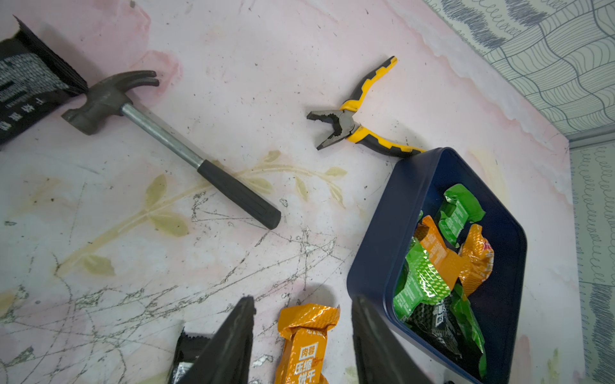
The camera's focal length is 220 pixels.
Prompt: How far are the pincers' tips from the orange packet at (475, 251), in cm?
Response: About 30.4 cm

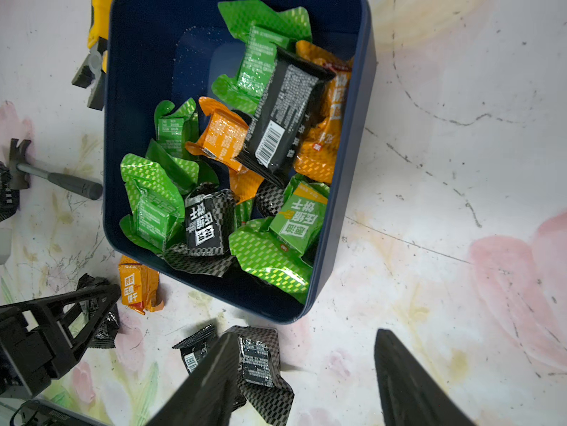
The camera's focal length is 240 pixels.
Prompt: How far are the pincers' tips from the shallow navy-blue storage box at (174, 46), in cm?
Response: About 25.6 cm

